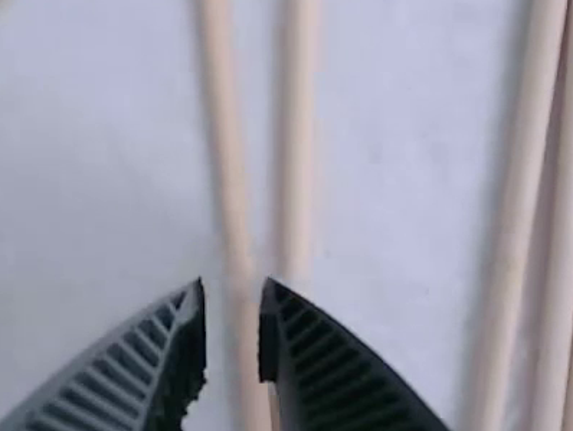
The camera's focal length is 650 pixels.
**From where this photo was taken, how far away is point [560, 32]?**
12.2 centimetres

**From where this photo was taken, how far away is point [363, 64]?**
12.3 centimetres

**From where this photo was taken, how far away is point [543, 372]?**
14.2 centimetres

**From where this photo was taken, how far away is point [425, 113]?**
12.6 centimetres

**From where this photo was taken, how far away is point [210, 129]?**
12.7 centimetres

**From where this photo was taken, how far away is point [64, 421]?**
9.4 centimetres

